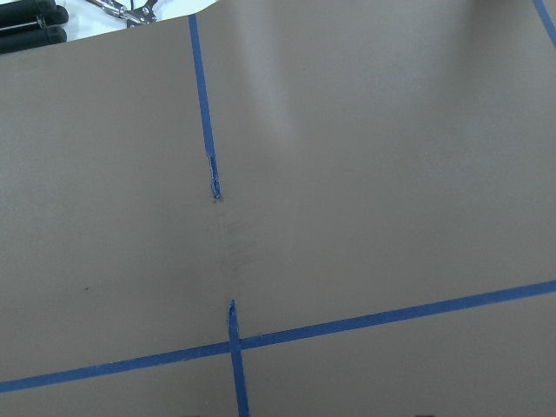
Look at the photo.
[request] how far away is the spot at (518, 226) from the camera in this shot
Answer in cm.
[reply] About 38.5 centimetres.
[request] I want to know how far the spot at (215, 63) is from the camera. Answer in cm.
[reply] About 48.1 centimetres.
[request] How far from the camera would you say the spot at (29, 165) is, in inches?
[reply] About 18.3 inches.
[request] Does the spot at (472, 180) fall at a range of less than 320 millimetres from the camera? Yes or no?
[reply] No.
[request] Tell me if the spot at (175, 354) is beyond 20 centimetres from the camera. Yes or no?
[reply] Yes.
